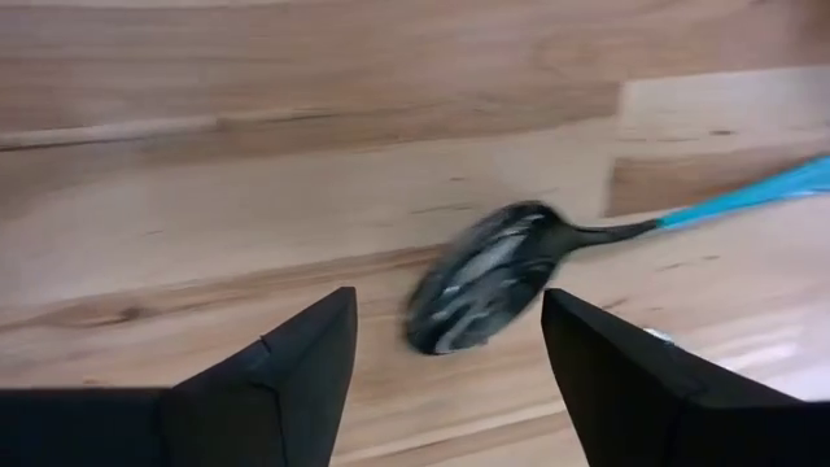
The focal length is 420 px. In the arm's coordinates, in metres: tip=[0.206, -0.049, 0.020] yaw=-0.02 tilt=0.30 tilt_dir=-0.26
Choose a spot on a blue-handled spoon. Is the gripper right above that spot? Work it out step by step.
Blue-handled spoon: at (486, 271)
Spot straight below the gripper: (425, 264)
Offset right in the picture ≈ 0.011 m
Offset up in the picture ≈ 0.006 m
Picture right, in the arm's axes = (cos(yaw), sin(yaw)) = (cos(-0.02), sin(-0.02)) = (1.000, -0.020)
Picture up, in the arm's axes = (-sin(yaw), cos(yaw)) = (0.020, 1.000)
Move = offset right × picture right + offset up × picture up = 0.011 × (1.000, -0.020) + 0.006 × (0.020, 1.000) = (0.011, 0.006) m
Goal = tip + move = (0.206, -0.049) + (0.011, 0.006) = (0.217, -0.043) m
Length of the move = √(0.011² + 0.006²) = 0.013 m
Lined up (within 0.02 m)? 0.013 < 0.02, so yes
